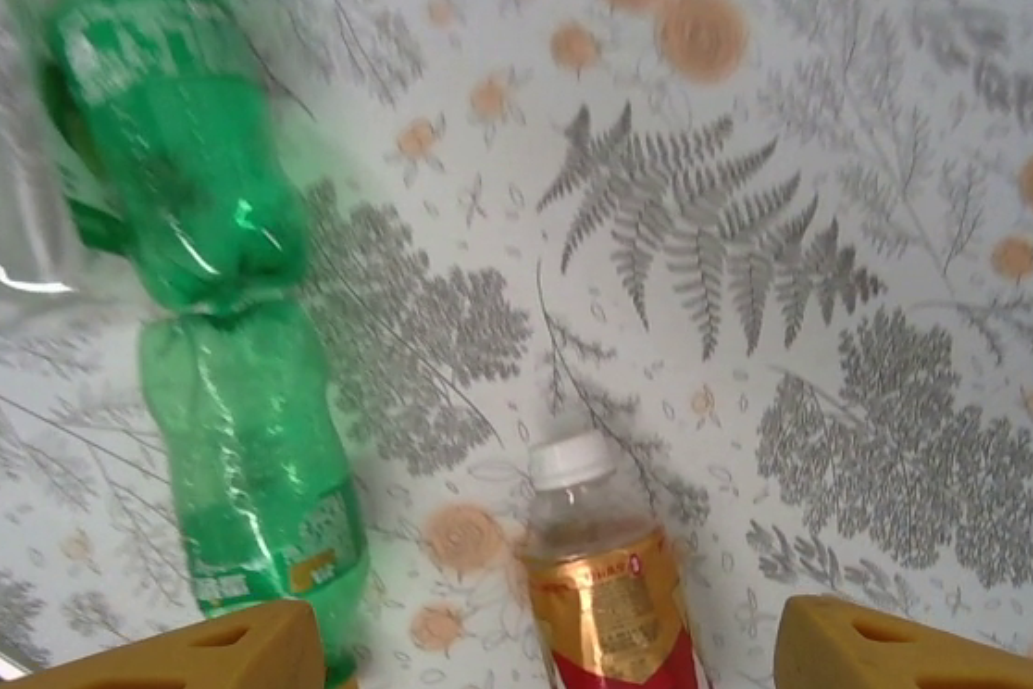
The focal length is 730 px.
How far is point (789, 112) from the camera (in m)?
0.320
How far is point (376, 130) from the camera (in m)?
0.301
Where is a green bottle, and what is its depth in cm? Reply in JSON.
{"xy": [269, 517], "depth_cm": 24.0}
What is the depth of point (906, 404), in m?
0.326
